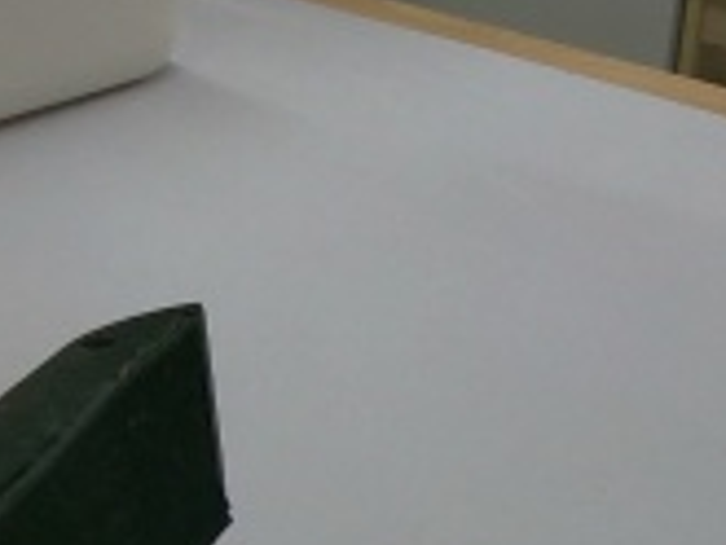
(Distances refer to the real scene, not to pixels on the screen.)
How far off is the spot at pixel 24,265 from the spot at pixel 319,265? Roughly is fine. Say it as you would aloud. Four inches
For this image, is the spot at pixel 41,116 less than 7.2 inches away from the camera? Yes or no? No
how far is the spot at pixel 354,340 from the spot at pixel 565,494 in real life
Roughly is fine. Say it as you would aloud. Three inches
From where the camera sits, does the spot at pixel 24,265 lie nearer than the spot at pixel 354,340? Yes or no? No
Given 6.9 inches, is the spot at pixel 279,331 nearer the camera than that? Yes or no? No
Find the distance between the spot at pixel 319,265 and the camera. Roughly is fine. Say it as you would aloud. Thirteen inches
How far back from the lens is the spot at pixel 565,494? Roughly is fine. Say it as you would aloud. Nine inches
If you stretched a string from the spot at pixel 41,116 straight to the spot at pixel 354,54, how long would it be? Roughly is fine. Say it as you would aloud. Six inches
